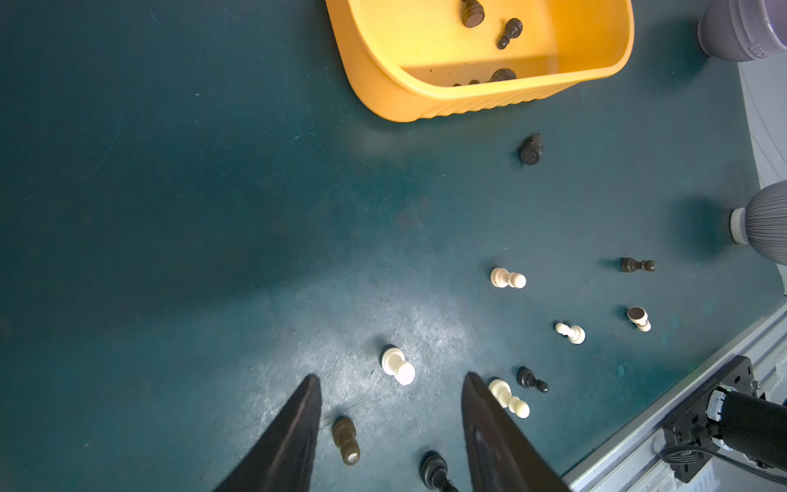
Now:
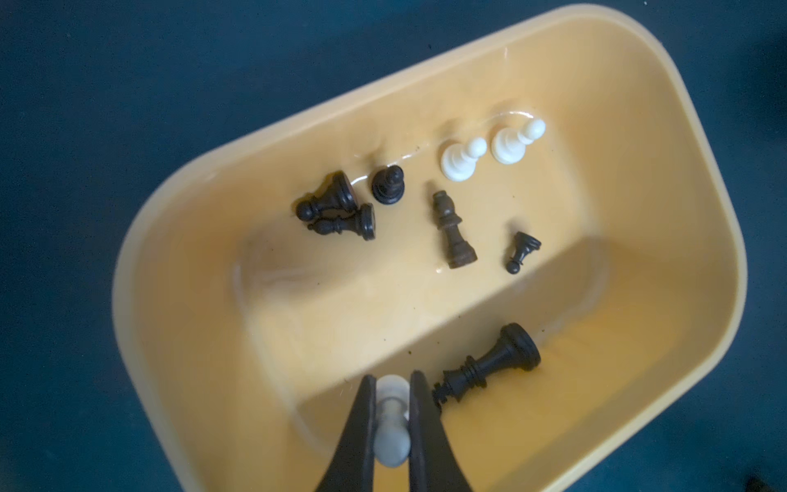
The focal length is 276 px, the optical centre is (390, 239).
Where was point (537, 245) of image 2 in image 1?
[521, 28]
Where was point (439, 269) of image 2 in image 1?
[457, 24]
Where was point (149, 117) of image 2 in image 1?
out of view
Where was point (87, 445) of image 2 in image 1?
[179, 24]
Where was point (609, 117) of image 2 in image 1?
out of view
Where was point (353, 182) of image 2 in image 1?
out of view
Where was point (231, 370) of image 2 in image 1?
out of view
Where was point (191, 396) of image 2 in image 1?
out of view
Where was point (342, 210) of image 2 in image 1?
out of view
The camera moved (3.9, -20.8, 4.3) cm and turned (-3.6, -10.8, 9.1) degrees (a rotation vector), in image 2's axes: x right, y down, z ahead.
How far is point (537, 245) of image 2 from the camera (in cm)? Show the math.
Match in image 1: (521, 28)
Lens distortion: small, but non-square pixels can throw off triangulation
Depth by eye: about 16.3 cm
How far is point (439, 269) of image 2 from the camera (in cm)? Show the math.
Match in image 1: (457, 24)
Lens distortion: small, but non-square pixels can throw off triangulation
Depth by eye: about 16.6 cm
